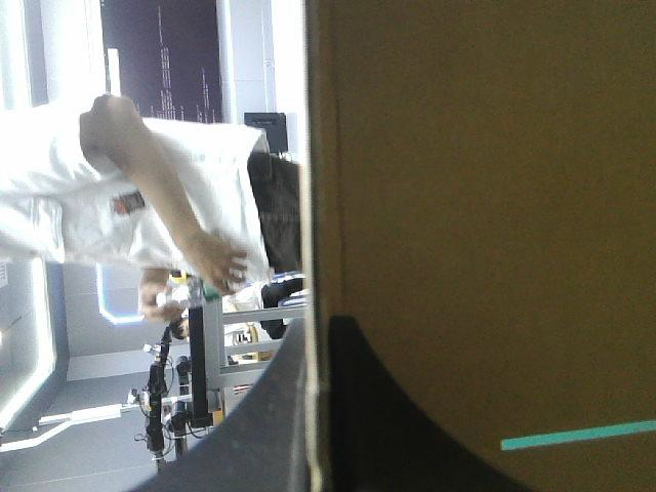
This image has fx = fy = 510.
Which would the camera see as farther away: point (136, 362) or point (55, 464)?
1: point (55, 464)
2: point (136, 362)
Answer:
2
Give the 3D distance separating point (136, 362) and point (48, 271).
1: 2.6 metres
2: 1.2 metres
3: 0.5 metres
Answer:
2
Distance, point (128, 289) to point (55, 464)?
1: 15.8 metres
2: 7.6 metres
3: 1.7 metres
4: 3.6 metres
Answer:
3
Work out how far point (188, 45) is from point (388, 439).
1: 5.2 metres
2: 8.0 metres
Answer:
1
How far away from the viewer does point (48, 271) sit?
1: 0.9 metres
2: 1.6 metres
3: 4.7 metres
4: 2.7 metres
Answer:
3
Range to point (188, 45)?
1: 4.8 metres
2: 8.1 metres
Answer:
1
